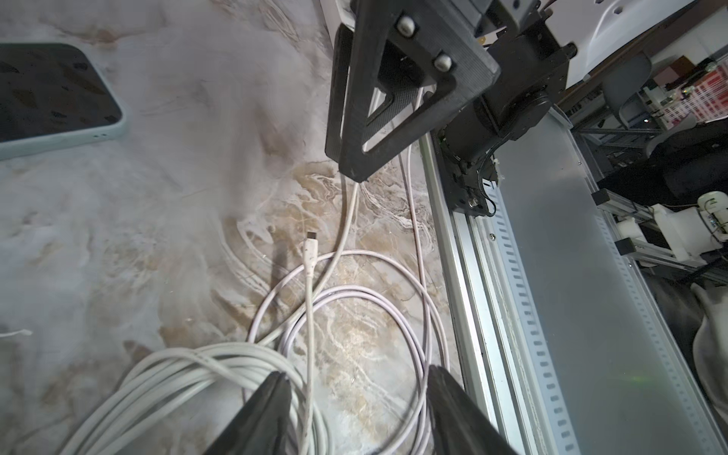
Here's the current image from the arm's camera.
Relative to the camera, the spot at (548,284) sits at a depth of 14.7in.
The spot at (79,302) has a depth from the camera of 5.6in.
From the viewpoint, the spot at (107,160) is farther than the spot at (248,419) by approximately 4.2in.
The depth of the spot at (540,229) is 16.8in.
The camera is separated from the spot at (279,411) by 3.3in.
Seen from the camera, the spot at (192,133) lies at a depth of 8.3in.
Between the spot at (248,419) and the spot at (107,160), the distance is 7.9in.
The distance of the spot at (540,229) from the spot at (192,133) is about 19.5in.
